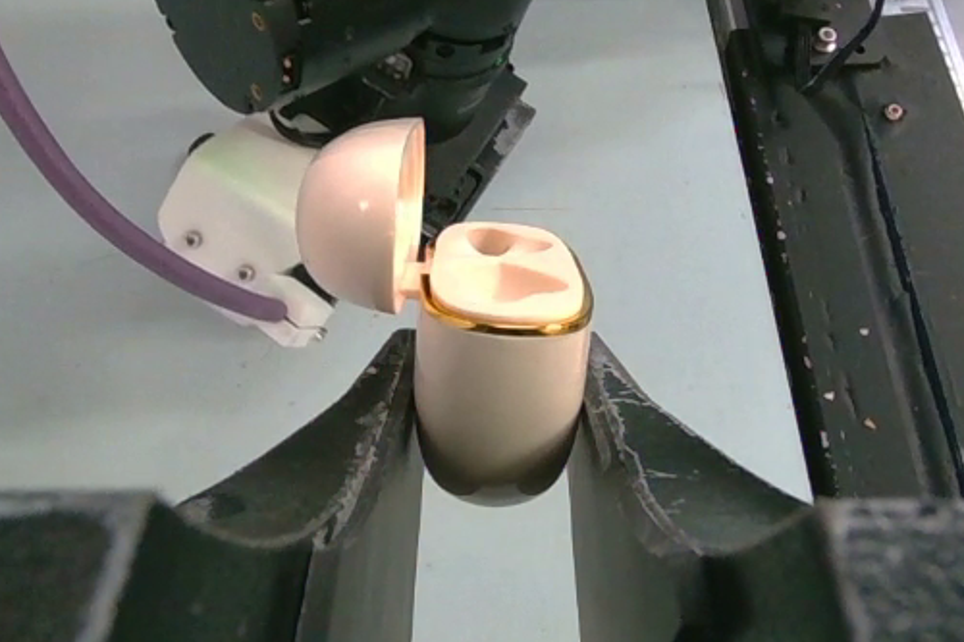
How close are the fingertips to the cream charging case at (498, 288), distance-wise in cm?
4.7
